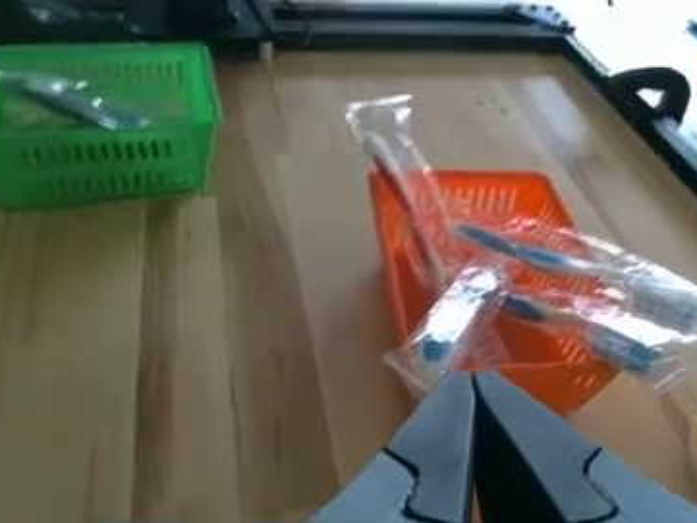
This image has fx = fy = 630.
Prompt: Find the depth of the spot at pixel <161, 78>.
(A) 46cm (B) 101cm
Response: A

Prompt: What's the depth of the spot at pixel <369, 56> in this frame?
(A) 62cm (B) 130cm
Response: A

Prompt: Quick one: depth of the spot at pixel <139, 278>?
(A) 37cm (B) 23cm (C) 102cm (D) 62cm
Response: A

Prompt: please estimate depth for the spot at pixel <543, 495>
(A) 3cm (B) 6cm (C) 1cm
Response: B

Prompt: How far does the camera sit from the spot at pixel <49, 215>?
(A) 21cm (B) 81cm (C) 41cm (D) 158cm
Response: C

